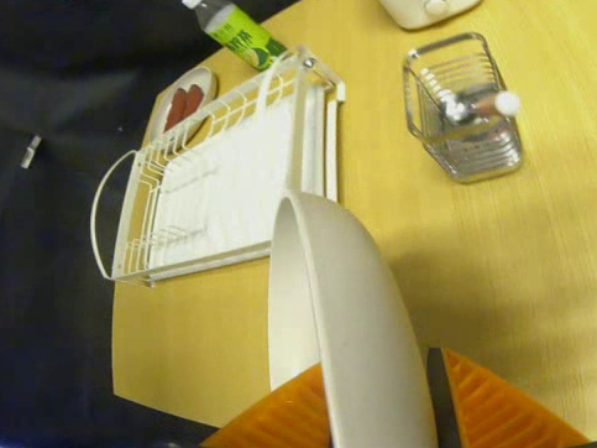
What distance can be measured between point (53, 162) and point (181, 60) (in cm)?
53.4

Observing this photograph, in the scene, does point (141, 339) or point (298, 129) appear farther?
point (141, 339)

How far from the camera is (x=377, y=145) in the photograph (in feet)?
1.341

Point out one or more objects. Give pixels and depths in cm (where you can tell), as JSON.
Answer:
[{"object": "small dish", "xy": [181, 105], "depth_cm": 74.1}, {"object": "wire mesh basket", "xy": [460, 108]}, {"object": "white plate", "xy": [347, 328], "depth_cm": 9.8}, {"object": "white wire dish rack", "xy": [219, 173]}, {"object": "clear bottle", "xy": [232, 30]}]

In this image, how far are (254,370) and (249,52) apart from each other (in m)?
0.478

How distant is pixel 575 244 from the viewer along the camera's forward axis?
0.250 metres

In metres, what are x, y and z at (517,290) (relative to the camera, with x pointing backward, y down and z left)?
(-0.271, 0.061, -0.162)

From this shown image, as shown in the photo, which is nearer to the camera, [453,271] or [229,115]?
[453,271]

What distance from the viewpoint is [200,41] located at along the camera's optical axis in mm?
810

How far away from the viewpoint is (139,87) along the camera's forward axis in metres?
0.941

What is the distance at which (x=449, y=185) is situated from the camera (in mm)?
339

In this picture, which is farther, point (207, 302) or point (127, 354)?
point (127, 354)

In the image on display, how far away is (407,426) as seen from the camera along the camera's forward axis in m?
0.083

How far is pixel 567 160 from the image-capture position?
0.884ft

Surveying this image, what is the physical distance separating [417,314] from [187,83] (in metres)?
0.707

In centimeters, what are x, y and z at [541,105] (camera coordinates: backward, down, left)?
(-29.7, -12.1, -21.2)

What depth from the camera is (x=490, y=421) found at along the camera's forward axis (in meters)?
0.085

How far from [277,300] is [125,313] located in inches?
22.62
